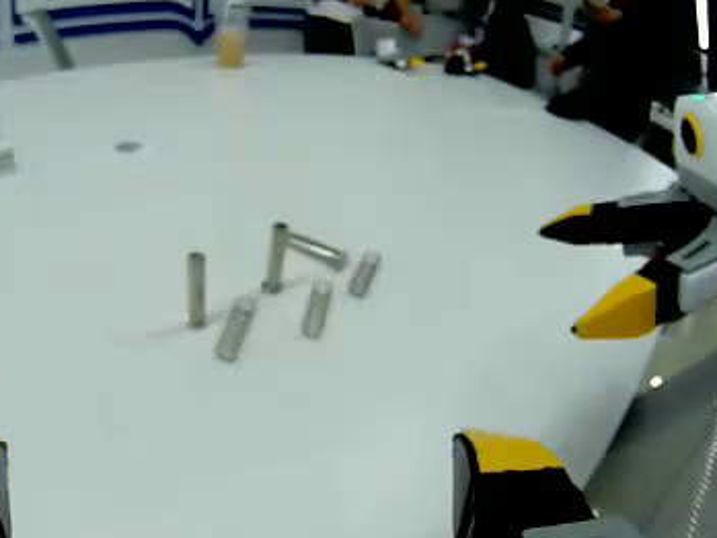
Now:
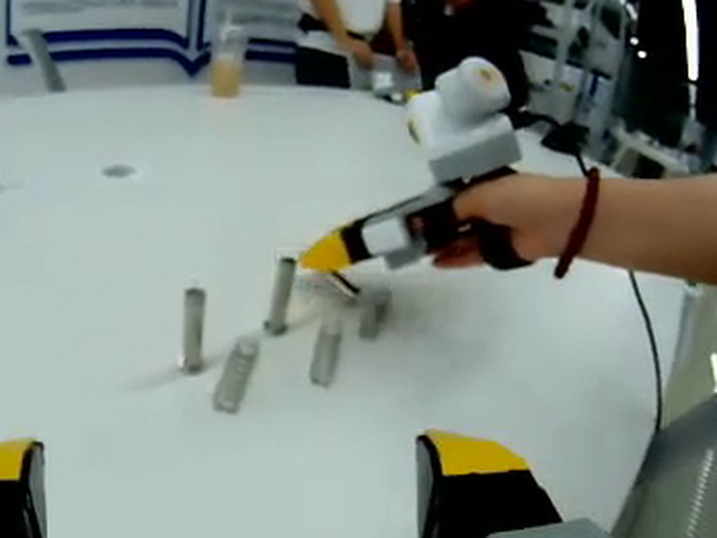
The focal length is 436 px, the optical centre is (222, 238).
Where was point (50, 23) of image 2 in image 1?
[55, 1]
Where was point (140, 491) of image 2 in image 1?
[148, 433]
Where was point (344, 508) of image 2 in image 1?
[328, 448]
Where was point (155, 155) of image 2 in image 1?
[161, 129]
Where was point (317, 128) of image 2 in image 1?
[320, 97]
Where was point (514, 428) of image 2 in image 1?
[494, 383]
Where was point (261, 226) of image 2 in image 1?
[262, 194]
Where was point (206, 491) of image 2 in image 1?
[206, 432]
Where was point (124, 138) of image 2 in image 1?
[132, 114]
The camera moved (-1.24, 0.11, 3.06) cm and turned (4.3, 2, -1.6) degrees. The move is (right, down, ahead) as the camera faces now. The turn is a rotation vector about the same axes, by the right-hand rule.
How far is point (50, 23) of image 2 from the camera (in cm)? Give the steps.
Match in image 1: (55, 1)
Lens distortion: too large to triangulate
Depth ≈ 183.4 cm
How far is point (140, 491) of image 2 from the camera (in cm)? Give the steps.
Match in image 1: (148, 433)
Lens distortion: too large to triangulate
Depth ≈ 18.7 cm
